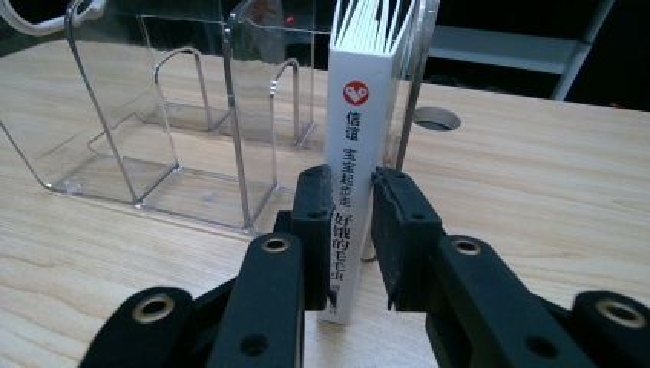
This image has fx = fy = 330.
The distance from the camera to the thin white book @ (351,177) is eleven centimetres.
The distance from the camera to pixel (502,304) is five centimetres.
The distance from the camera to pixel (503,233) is twenty-two centimetres.
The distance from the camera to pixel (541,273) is nineteen centimetres.
